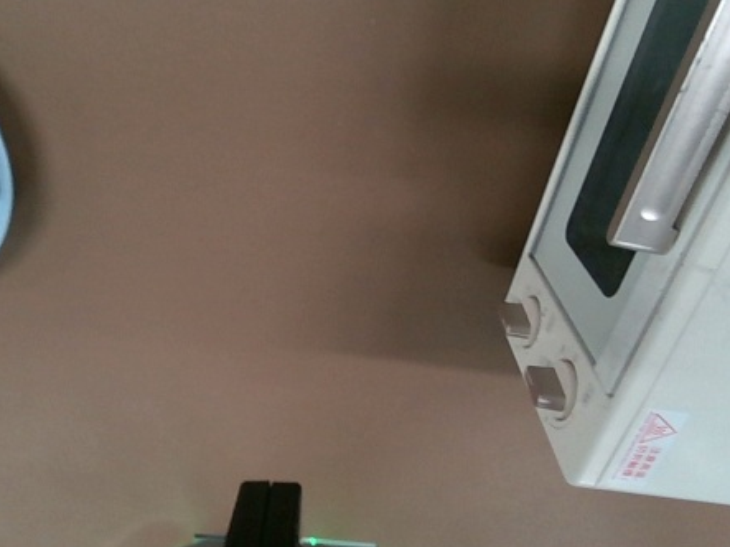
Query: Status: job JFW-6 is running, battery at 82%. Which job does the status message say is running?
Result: The status message says job JFW-6 is running.
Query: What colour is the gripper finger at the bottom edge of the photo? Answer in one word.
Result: Black
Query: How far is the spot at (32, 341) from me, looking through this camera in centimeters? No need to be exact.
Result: 53
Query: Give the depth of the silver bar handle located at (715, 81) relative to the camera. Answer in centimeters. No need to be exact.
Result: 27
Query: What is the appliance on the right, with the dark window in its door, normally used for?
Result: It is normally used for heating or cooking food.
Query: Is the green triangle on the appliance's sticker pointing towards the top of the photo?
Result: The triangle on the sticker is red, not green.
